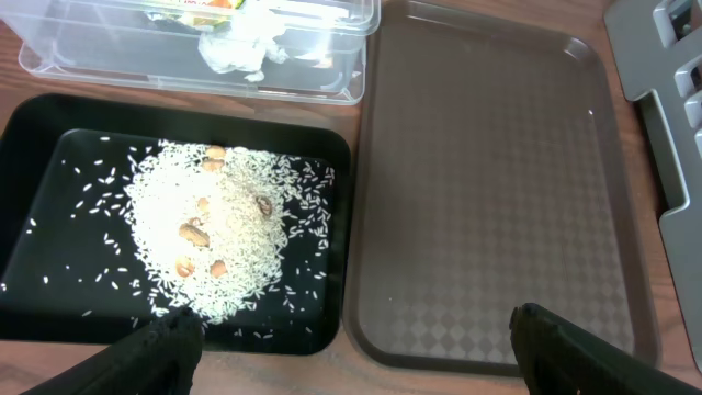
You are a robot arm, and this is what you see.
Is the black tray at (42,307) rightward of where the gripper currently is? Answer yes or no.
No
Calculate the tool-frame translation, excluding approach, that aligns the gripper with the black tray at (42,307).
Left: 0.24 metres; down: 0.12 metres
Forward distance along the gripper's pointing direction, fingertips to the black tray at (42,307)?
Around 0.13 metres
